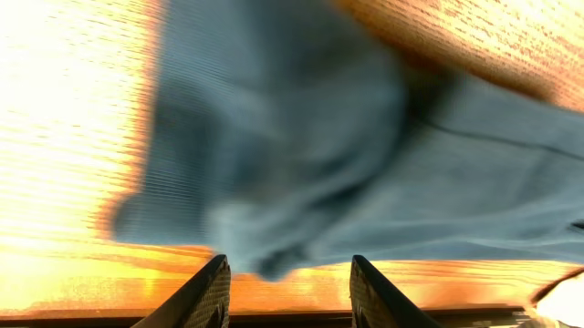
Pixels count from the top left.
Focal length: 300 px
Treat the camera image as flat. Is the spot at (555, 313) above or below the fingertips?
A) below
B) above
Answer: A) below
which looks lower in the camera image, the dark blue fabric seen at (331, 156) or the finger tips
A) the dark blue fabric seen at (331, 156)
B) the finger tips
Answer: B) the finger tips
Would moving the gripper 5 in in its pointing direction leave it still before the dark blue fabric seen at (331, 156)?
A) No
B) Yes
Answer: A) No
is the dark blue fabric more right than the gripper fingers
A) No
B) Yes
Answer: B) Yes
